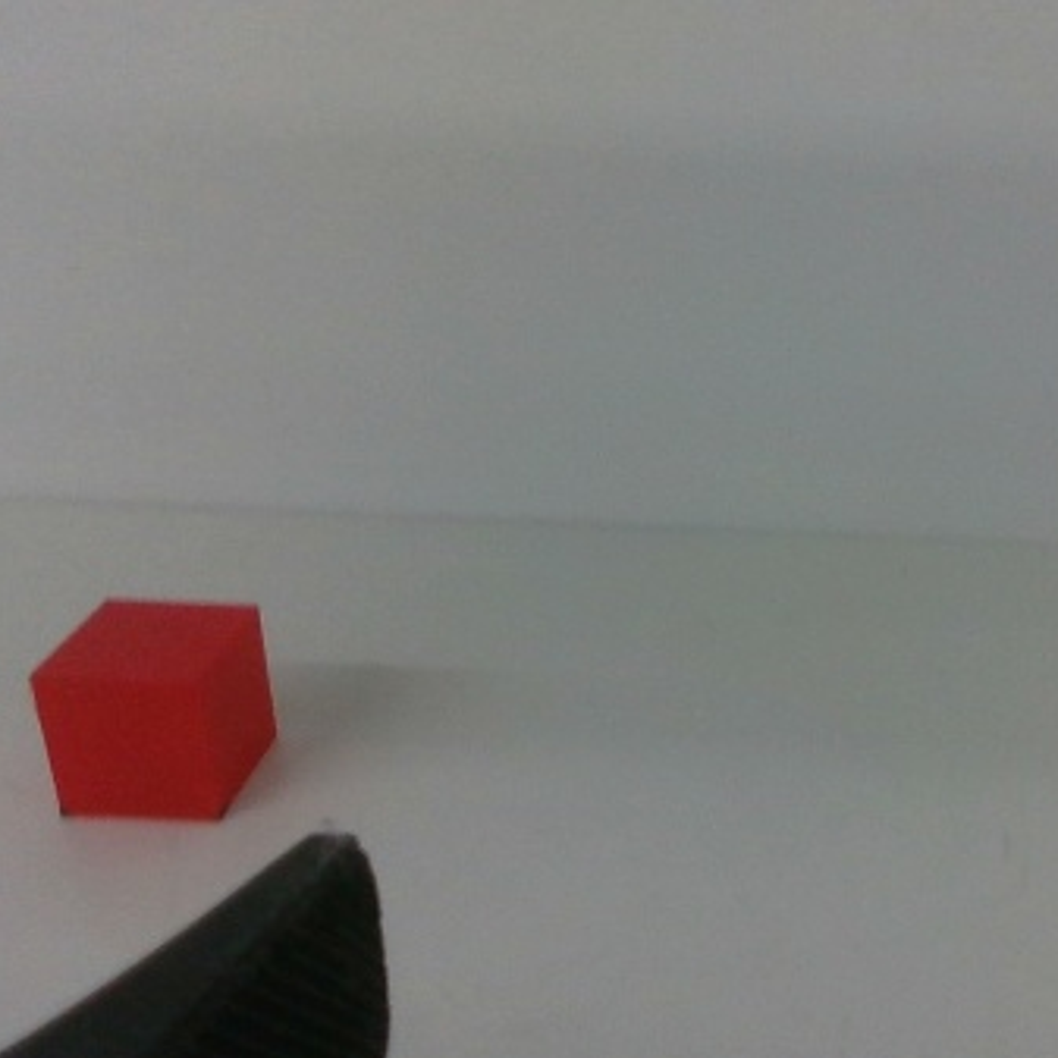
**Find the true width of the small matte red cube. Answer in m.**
0.070

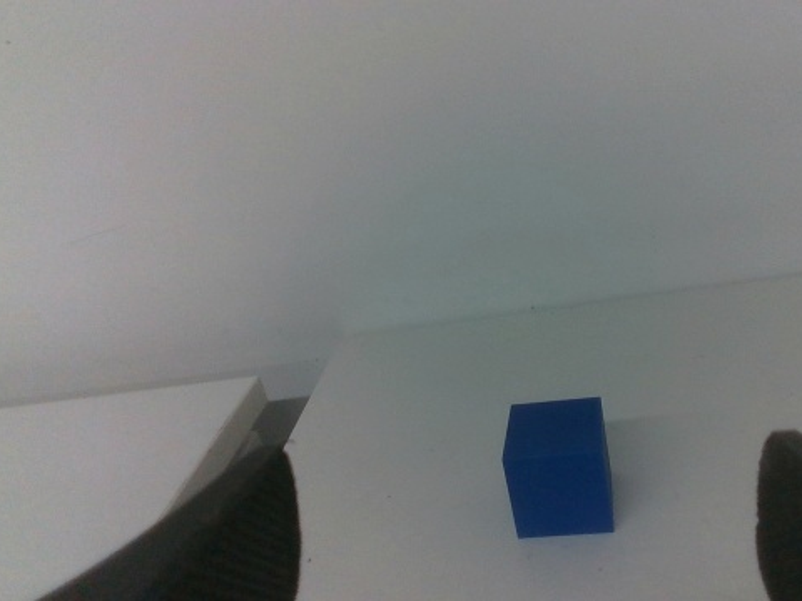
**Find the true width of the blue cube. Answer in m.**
0.052

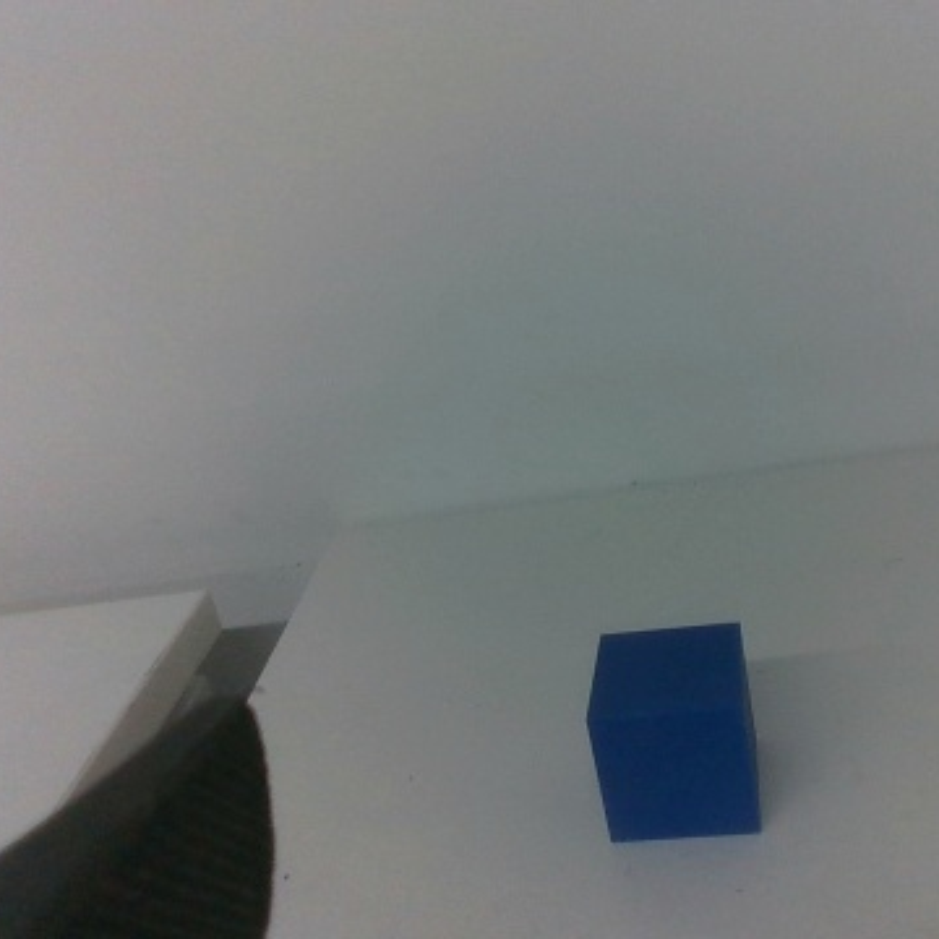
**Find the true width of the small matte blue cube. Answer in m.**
0.051

